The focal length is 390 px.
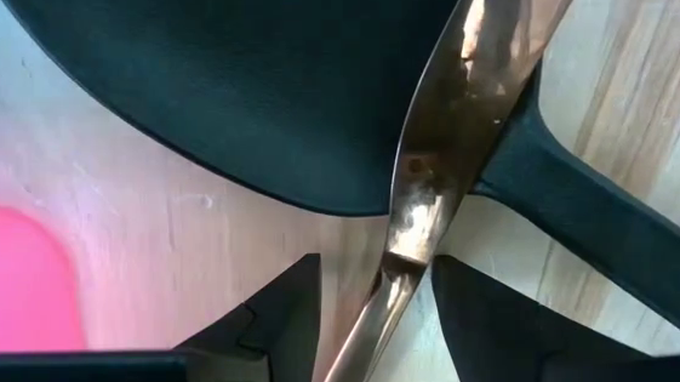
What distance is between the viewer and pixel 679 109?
8.7 centimetres

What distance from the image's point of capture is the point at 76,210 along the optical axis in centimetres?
10.7

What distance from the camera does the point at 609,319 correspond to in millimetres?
106

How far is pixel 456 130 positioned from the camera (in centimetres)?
7.5

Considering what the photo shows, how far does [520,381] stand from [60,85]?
0.388 ft

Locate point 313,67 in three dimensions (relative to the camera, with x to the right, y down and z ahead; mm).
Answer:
(-5, -23, 75)

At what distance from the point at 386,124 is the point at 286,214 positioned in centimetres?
3.8

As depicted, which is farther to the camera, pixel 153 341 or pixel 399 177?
pixel 153 341

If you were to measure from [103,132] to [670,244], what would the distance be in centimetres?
12.9

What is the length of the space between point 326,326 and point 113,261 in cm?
6.3

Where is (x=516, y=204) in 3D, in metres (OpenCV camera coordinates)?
(0.035, 0.003, 0.078)

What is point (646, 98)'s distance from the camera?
8.7 centimetres

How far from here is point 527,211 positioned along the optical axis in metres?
0.078

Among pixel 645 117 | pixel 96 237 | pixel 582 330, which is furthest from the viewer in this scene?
pixel 96 237

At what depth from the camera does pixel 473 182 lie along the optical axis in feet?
0.258

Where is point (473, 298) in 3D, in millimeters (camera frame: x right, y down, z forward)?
(28, 22, 80)

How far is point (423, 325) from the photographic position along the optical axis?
0.367 ft

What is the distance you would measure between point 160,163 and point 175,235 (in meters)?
0.020

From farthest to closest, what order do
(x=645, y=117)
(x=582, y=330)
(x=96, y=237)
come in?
(x=96, y=237) > (x=645, y=117) > (x=582, y=330)

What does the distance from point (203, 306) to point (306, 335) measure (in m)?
0.047

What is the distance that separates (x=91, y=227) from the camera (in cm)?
10.8

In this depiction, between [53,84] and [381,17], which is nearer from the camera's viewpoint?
[381,17]
